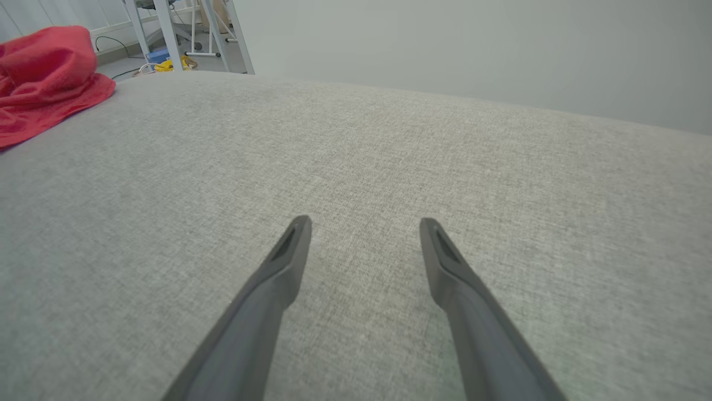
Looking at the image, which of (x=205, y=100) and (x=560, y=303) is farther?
(x=205, y=100)

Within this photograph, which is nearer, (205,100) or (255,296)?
(255,296)

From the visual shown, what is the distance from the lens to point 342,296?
0.341 ft

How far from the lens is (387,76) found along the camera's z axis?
0.527 metres

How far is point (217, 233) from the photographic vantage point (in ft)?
0.442

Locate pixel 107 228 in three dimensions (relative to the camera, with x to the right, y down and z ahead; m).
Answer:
(-0.137, 0.016, 0.147)

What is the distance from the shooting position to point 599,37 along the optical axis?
1.108ft

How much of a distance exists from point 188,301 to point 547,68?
0.503 m

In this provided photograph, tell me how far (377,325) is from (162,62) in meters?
1.736

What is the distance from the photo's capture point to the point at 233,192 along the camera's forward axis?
0.516 ft

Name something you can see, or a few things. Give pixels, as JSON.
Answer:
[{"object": "garment", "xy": [44, 84]}]

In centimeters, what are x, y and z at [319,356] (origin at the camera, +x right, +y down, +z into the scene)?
(-1.2, 5.2, 9.0)

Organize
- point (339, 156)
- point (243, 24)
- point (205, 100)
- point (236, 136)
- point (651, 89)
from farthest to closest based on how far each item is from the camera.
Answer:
point (243, 24) > point (651, 89) > point (205, 100) > point (236, 136) > point (339, 156)

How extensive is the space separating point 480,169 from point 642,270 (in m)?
0.082

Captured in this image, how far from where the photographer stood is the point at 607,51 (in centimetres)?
34.2

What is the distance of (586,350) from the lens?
0.083 meters

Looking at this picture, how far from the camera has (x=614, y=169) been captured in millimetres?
150

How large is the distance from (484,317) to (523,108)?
8.50 inches
